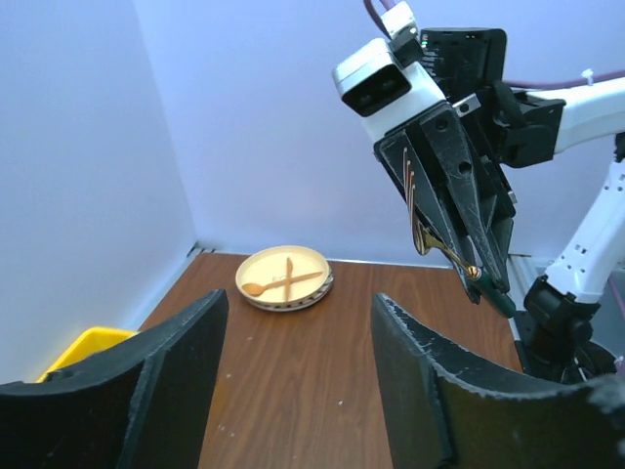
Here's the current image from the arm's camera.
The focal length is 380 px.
Does the camera see the spot at (140, 367) at a greater distance than the spot at (450, 120)?
no
Distance from camera: which is greater, the spot at (599, 355) or the spot at (246, 182)?
the spot at (246, 182)
From the camera's point of view, is the spot at (331, 187) more than 70 inches away?
no
Find the depth of the spot at (464, 253). Round it. Don't use digits.
nine inches
Could you work out the distance between the spot at (599, 355) and the spot at (464, 253)? Round it. Don't use digits.
twenty-two inches
Has the spot at (117, 422) got more than 6.4 inches of space between it and the camera?
no
Estimate how far the spot at (450, 120) lies from the spot at (331, 187) in the physical scene. Round it. Don't use digits.
twenty-five inches
